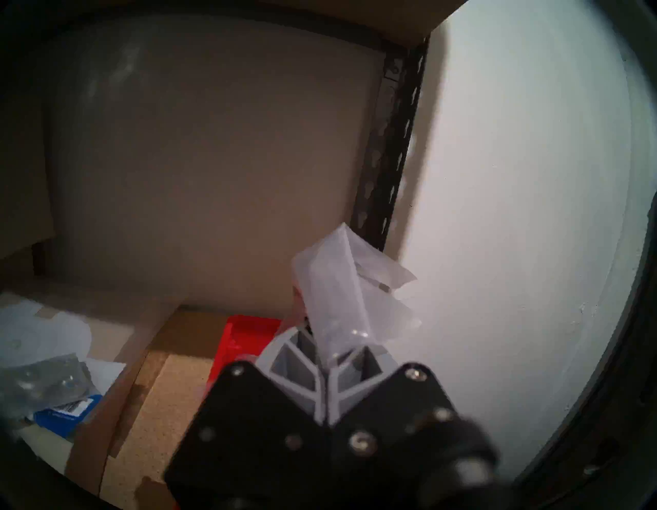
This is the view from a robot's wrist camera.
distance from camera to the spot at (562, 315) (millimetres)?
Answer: 457mm
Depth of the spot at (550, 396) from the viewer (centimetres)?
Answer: 54.5cm
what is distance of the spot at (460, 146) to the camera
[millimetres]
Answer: 326mm
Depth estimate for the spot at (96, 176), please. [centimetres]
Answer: 26.2cm
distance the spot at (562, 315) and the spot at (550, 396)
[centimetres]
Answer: 29.0cm
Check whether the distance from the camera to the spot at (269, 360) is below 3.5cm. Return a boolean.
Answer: false
